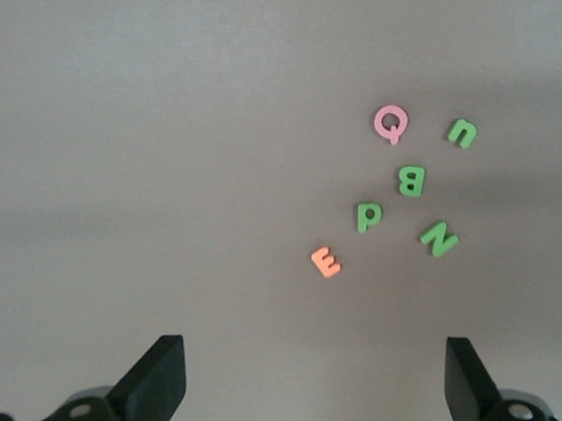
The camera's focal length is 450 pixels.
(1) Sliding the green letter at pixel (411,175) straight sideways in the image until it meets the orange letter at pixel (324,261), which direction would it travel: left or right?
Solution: Left
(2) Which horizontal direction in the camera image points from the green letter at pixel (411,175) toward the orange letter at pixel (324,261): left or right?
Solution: Left
